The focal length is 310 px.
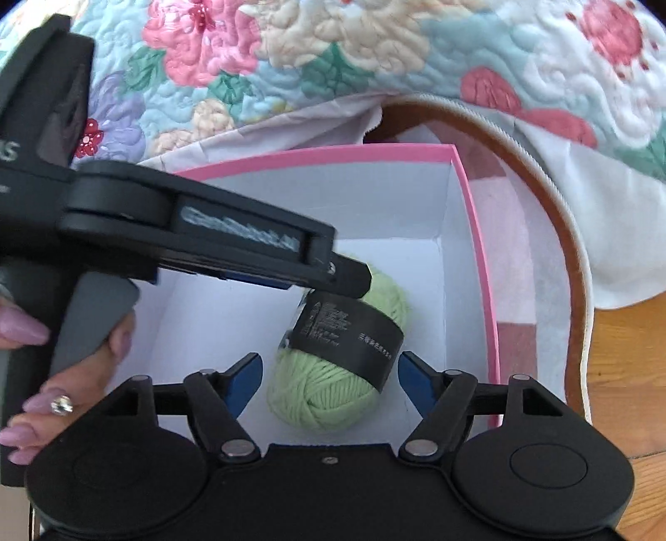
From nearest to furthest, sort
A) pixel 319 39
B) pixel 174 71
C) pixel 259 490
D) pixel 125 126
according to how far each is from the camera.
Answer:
pixel 259 490 < pixel 319 39 < pixel 174 71 < pixel 125 126

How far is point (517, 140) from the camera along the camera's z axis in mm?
175

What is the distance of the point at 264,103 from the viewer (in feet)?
0.78

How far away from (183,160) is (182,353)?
198 mm

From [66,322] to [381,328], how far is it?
0.509 feet

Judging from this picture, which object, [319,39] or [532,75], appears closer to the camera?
[532,75]

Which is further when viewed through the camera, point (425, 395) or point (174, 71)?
point (174, 71)

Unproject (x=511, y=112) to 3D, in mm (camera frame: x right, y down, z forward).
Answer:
(125, -120, 161)

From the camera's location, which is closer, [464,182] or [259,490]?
[259,490]

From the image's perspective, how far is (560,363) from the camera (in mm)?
205

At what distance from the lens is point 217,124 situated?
0.26m

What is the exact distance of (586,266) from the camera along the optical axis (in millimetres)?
183

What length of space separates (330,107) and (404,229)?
0.13 meters

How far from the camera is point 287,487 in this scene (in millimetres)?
47

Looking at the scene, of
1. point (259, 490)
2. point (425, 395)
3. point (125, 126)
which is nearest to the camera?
point (259, 490)

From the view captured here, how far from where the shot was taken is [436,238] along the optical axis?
277mm

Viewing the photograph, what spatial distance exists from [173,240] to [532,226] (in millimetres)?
252

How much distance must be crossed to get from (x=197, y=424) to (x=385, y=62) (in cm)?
22.8

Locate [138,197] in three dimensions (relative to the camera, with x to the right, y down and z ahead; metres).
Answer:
(-0.047, -0.022, 0.063)

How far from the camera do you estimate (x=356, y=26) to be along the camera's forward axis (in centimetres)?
14.3

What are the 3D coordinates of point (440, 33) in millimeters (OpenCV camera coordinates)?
(65, -151, 128)

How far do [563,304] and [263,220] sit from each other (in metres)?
0.26

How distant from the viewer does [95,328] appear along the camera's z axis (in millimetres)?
81
